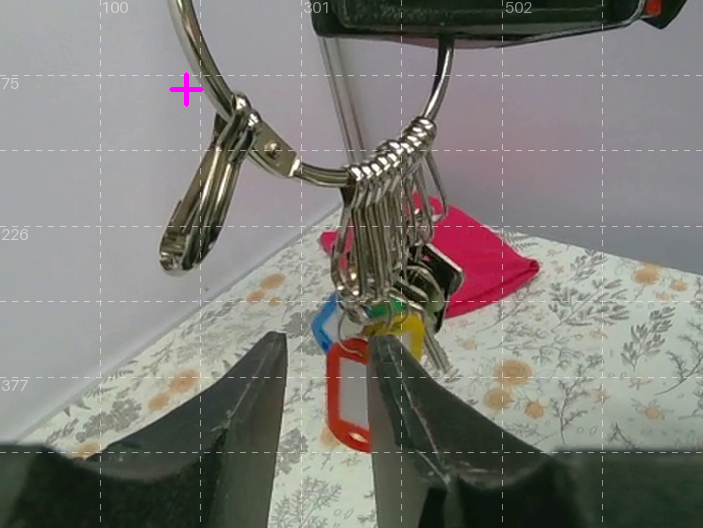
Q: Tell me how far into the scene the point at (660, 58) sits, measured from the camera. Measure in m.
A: About 0.642 m.
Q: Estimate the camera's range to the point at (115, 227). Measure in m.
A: 0.776 m, roughly.
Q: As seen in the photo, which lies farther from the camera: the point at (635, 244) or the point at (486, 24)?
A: The point at (635, 244) is more distant.
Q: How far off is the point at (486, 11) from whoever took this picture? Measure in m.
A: Close to 0.147 m.
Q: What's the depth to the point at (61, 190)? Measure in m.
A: About 0.714 m from the camera.
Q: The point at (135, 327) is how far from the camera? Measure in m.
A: 0.833 m from the camera.
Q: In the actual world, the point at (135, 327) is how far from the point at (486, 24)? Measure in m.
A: Close to 0.786 m.
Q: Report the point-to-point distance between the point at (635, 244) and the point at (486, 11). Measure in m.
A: ~0.724 m
